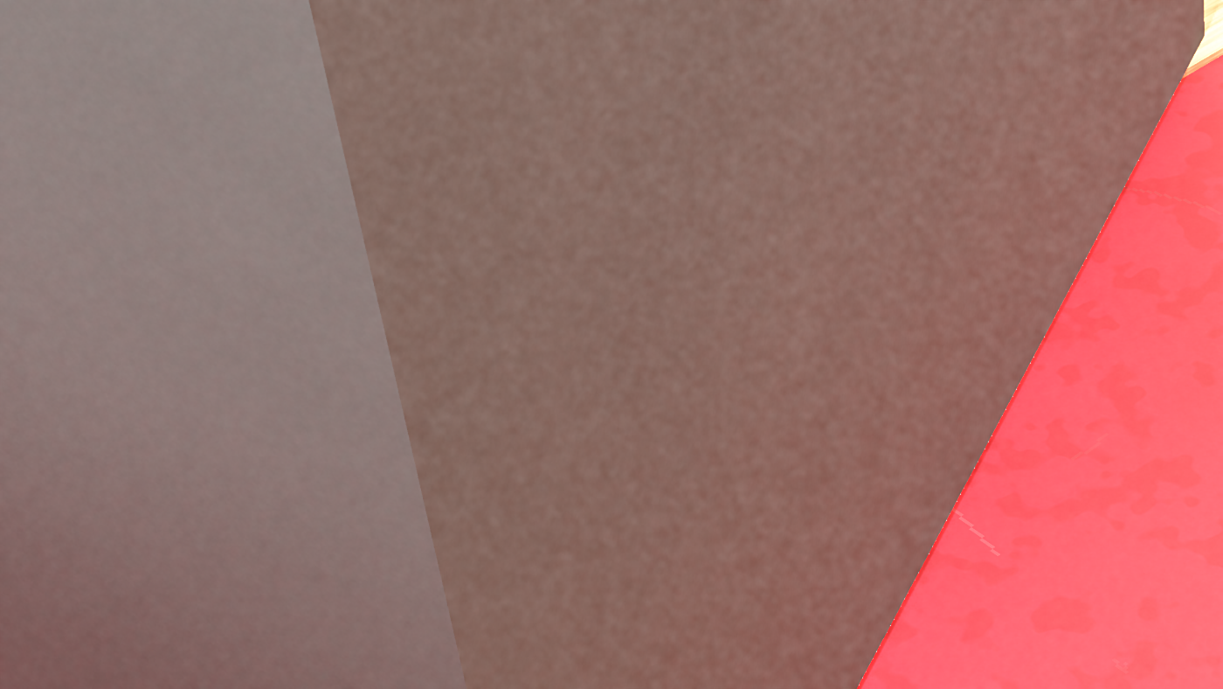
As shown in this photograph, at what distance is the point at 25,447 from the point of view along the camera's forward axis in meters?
0.378

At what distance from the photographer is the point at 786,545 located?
1.497 feet

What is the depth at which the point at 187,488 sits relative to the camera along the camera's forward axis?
370 millimetres

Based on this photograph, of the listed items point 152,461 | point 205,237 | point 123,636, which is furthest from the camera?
point 123,636

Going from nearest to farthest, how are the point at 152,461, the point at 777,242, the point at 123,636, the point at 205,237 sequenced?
the point at 205,237 < the point at 152,461 < the point at 123,636 < the point at 777,242

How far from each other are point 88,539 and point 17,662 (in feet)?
0.103

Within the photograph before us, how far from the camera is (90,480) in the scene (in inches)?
14.85

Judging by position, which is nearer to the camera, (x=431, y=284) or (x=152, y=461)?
(x=431, y=284)

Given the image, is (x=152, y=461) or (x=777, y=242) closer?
(x=152, y=461)

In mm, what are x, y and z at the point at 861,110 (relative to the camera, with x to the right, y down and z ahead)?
(33, -31, 450)

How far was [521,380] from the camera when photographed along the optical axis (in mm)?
370

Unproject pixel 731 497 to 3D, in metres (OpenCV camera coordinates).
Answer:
(0.015, 0.020, 0.434)

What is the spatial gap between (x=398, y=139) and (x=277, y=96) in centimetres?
1.6

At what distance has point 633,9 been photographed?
0.378 metres

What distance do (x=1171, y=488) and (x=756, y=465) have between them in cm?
10.5

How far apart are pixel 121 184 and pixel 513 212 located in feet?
0.142

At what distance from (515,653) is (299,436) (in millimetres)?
43

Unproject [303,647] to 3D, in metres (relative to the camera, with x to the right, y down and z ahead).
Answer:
(-0.035, 0.034, 0.380)

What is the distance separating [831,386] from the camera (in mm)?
460

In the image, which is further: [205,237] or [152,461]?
[152,461]

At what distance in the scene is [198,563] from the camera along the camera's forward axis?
1.242 ft

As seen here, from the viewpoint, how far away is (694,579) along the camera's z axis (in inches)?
16.85
